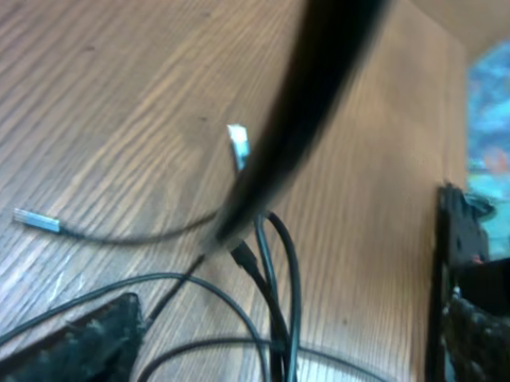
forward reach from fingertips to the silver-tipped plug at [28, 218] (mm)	133
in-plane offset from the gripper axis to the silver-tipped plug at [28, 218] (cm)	left 19, down 5
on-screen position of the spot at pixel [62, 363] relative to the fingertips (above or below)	below
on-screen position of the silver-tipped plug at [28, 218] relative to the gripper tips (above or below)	above
